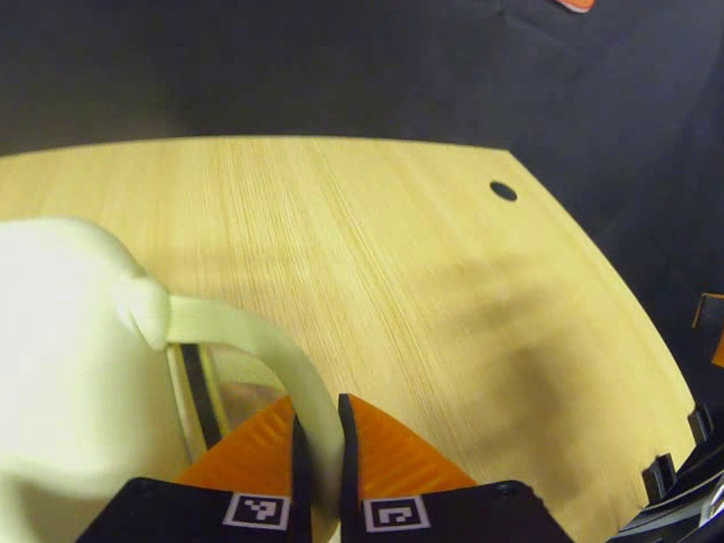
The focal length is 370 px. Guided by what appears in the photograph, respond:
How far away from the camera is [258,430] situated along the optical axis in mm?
113

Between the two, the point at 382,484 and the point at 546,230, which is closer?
the point at 382,484

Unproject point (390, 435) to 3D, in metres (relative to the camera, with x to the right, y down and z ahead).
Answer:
(0.011, 0.065, 0.115)

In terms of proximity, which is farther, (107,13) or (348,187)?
(348,187)

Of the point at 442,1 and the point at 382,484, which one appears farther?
the point at 442,1

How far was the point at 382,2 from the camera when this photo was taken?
1.005 ft

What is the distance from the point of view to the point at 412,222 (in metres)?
0.46

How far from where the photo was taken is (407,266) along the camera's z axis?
0.41 meters

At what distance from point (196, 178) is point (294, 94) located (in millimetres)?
178

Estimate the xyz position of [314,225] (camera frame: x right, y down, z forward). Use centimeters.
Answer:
(-5.5, -6.1, 41.6)

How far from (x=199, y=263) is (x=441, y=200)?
347 mm

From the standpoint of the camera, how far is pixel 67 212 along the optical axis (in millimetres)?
324

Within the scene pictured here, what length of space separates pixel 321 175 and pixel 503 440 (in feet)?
1.40

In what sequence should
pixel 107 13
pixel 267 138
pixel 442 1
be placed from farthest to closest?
pixel 267 138, pixel 442 1, pixel 107 13

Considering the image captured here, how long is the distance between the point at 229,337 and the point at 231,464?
0.06 m

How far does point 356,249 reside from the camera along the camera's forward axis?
407mm

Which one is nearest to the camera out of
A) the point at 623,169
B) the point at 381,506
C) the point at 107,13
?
the point at 381,506

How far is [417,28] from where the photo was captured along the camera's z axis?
0.35 metres

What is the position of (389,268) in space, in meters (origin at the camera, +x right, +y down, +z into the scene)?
(0.030, -0.004, 0.403)

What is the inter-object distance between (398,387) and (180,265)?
24.8cm

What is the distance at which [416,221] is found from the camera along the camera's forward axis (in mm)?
466

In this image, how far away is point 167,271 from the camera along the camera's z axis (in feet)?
1.05

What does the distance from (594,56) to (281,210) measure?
2.102ft
